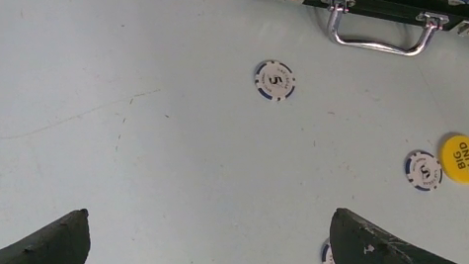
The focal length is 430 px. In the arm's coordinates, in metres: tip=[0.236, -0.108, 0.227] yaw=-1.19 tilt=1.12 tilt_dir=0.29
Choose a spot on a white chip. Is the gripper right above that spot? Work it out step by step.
White chip: pixel (274, 74)
Where the gripper would land: (164, 247)
Gap right in the picture ≈ 0.103 m
Gap up in the picture ≈ 0.166 m
Picture right, in the arm's axes = (cos(yaw), sin(yaw)) = (cos(-1.19), sin(-1.19)) = (0.372, -0.928)
Picture up, in the arm's axes = (-sin(yaw), cos(yaw)) = (0.928, 0.372)
Move = gap right × picture right + gap up × picture up = 0.103 × (0.372, -0.928) + 0.166 × (0.928, 0.372) = (0.192, -0.034) m
Target = tip + move = (0.236, -0.108) + (0.192, -0.034) = (0.428, -0.142) m
Distance to move = √(0.192² + (-0.034)²) = 0.195 m
Lined up (within 0.02 m)? 0.195 ≥ 0.02, so no
